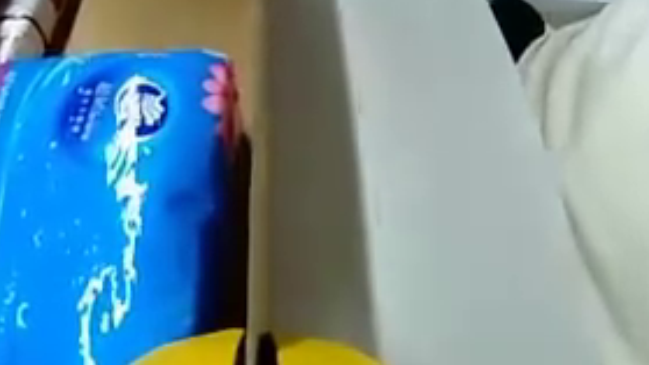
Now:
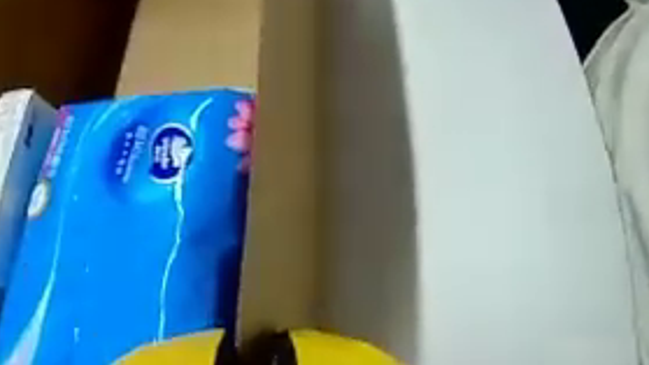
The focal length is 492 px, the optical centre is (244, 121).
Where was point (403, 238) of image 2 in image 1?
[361, 219]
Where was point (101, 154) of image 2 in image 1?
[52, 111]
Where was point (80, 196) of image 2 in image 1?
[26, 155]
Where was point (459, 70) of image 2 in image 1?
[405, 65]
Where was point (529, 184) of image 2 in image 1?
[478, 171]
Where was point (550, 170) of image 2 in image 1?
[496, 159]
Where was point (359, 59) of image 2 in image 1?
[305, 48]
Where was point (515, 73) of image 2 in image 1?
[458, 71]
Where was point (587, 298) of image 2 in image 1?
[542, 275]
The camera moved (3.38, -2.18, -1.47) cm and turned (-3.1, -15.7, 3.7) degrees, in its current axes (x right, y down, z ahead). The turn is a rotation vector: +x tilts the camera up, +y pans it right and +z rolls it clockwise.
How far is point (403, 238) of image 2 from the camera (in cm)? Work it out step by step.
Match in image 1: (361, 219)
Lens distortion: too large to triangulate
Depth ≈ 18.2 cm
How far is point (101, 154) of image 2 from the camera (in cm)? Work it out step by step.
Match in image 1: (52, 111)
Lens distortion: too large to triangulate
Depth ≈ 17.8 cm
